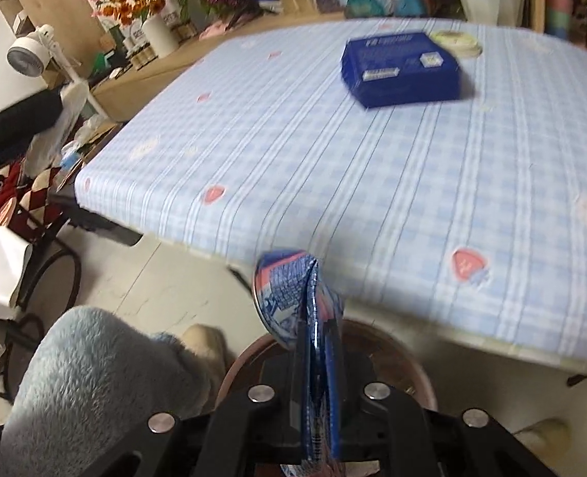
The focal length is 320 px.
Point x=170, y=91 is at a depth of 62.6cm.
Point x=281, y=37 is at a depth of 61.9cm.
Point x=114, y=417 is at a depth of 27.8cm.
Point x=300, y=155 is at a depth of 32.5cm.
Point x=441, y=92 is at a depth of 30.0cm.
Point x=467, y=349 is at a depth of 58.0cm.
